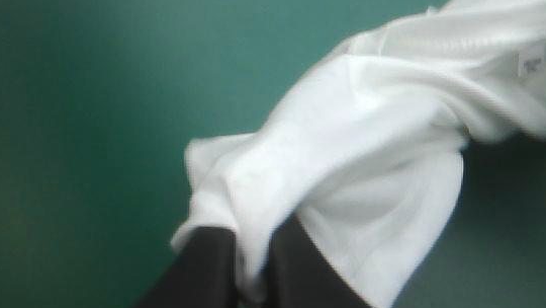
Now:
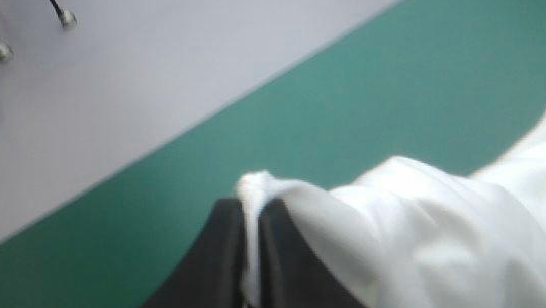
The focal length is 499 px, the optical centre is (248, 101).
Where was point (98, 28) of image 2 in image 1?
out of view
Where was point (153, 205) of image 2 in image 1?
[94, 23]
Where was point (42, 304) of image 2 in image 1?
out of view
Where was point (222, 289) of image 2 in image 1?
on the gripper
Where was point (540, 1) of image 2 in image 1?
out of view
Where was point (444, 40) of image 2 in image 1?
out of view
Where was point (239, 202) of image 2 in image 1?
on the gripper
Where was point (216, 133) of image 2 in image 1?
out of view
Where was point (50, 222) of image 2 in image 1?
out of view
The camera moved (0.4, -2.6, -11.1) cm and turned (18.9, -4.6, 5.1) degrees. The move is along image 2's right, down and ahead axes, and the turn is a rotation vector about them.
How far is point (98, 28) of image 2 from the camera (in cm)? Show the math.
Same point in image 1: out of view, so can't triangulate
Estimated depth ≈ 257.4 cm
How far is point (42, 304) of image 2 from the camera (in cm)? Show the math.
Same point in image 1: out of view, so can't triangulate
Estimated depth ≈ 64.2 cm
